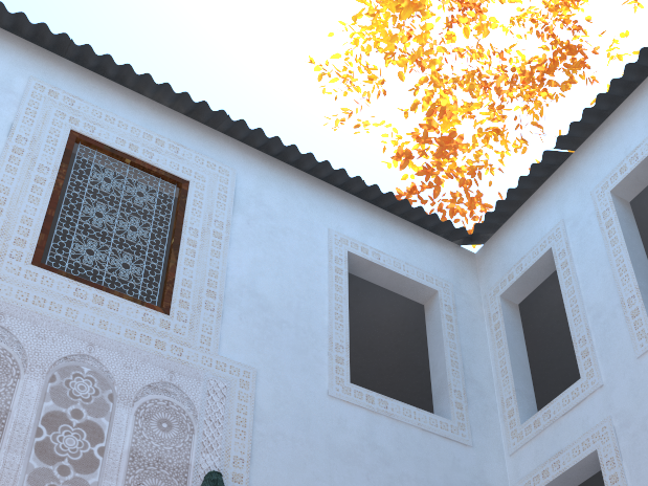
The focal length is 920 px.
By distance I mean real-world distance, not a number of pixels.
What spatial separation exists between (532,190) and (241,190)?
1898 millimetres

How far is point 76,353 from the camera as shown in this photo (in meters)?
3.89

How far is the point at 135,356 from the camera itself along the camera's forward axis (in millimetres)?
4034

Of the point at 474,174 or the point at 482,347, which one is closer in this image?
the point at 482,347

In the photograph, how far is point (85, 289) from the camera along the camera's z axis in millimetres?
4142

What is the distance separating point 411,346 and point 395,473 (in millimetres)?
2395

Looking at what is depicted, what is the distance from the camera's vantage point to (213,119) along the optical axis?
547 centimetres

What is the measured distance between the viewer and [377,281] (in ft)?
18.1

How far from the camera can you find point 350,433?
4410 millimetres

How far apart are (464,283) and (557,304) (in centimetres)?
100

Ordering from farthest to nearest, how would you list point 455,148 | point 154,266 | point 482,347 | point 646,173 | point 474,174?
point 474,174 > point 455,148 > point 154,266 > point 482,347 > point 646,173

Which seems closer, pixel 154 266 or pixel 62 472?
pixel 62 472

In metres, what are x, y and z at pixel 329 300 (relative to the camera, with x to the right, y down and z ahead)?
(0.03, 0.31, 4.97)

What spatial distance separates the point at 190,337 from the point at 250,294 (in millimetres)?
517

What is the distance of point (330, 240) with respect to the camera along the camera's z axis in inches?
210

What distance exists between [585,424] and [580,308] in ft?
2.26

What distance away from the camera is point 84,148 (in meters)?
4.79

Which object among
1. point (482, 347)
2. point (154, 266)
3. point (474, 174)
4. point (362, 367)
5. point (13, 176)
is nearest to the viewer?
point (13, 176)

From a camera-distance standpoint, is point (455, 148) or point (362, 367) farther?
point (455, 148)

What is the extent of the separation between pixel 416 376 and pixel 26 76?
3.57m

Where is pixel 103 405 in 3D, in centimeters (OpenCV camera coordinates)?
(-91, 67, 377)

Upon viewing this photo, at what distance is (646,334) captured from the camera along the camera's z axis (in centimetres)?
431

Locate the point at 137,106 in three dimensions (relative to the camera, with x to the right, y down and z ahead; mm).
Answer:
(-1014, -734, 5207)
